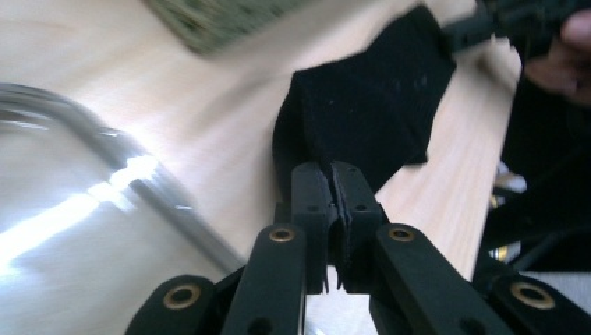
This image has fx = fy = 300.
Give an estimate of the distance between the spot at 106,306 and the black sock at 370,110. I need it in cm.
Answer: 16.4
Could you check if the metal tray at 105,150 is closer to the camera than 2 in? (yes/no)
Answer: No
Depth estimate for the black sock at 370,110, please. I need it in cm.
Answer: 19.1
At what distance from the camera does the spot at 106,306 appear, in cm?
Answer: 9.5
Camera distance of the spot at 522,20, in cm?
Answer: 23.0
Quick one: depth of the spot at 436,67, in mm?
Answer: 256
